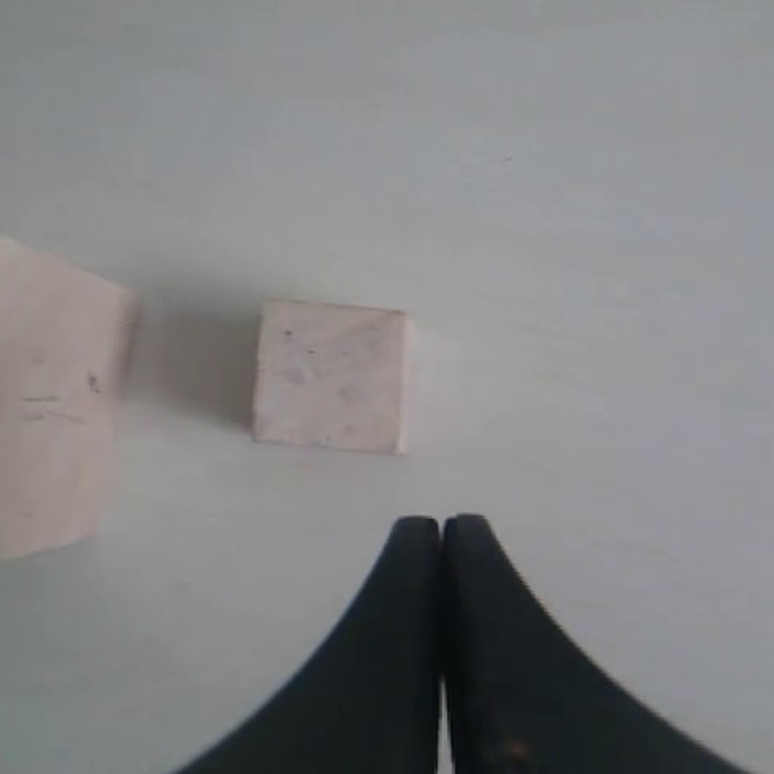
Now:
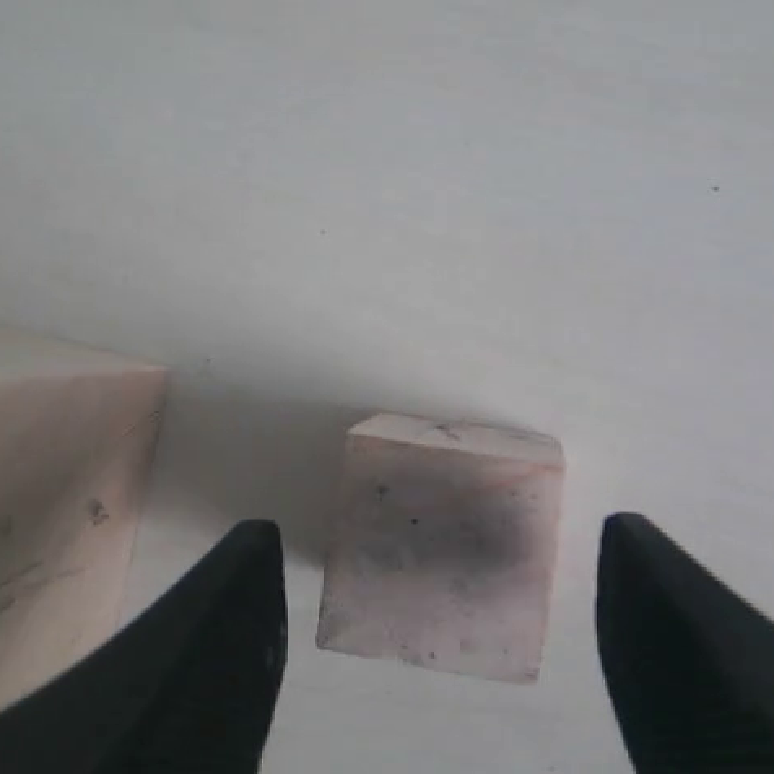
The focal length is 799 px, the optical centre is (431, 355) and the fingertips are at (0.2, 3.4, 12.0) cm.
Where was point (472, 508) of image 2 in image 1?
[348, 341]
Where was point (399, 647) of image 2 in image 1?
[306, 436]
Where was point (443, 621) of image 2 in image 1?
[333, 416]
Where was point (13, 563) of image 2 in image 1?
[42, 389]
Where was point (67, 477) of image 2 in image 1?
[75, 343]
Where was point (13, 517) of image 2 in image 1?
[43, 354]
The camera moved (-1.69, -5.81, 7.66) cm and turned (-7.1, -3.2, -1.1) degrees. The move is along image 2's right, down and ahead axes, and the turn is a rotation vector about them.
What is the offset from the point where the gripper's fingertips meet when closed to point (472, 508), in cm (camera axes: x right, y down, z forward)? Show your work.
Match in image 1: (348, 341)
Lens distortion: small
Corrected for the turn = (348, 341) rotated by (7.1, 3.2, 1.1) degrees = (394, 240)
Shift in y = 240 − 508 = -268 px
Pixels from centre = 240 − 355 = -115 px
Depth = (focal length × move down − pixels from centre × move ahead) ÷ shift = (799 × (-5.81) − (-115) × 7.66) ÷ (-268) = (-4642.19 − (-880.9)) ÷ (-268) = -3761.29 ÷ (-268) = 14.0 cm
Right of the camera = (x − centre x) × depth ÷ focal length = (472 − 431) × 14.0 ÷ 799 = 0.7 cm
Down from the camera = (y − centre y) × depth ÷ focal length = (508 − 355) × 14.0 ÷ 799 = 2.7 cm
Offset = (right, down, depth) − fingertips = (0.7, 2.7, 14.0) − (0.2, 3.4, 12.0) = (0.5, -0.7, 2.0) cm
Between the fingers? no
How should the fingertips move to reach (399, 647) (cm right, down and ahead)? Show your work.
Match in image 1: (306, 436)
Lens distortion: small
Corrected for the turn = (306, 436) rotated by (7.1, 3.2, 1.1) degrees = (351, 335)
Shift in y = 335 − 647 = -312 px
Pixels from centre = 335 − 355 = -20 px
Depth = (focal length × move down − pixels from centre × move ahead) ÷ shift = (799 × (-5.81) − (-20) × 7.66) ÷ (-312) = (-4642.19 − (-153.2)) ÷ (-312) = -4488.99 ÷ (-312) = 14.4 cm
Right of the camera = (x − centre x) × depth ÷ focal length = (399 − 431) × 14.4 ÷ 799 = -0.6 cm
Down from the camera = (y − centre y) × depth ÷ focal length = (647 − 355) × 14.4 ÷ 799 = 5.3 cm
Offset = (right, down, depth) − fingertips = (-0.6, 5.3, 14.4) − (0.2, 3.4, 12.0) = (-0.8, 1.9, 2.4) cm
Between the fingers? no
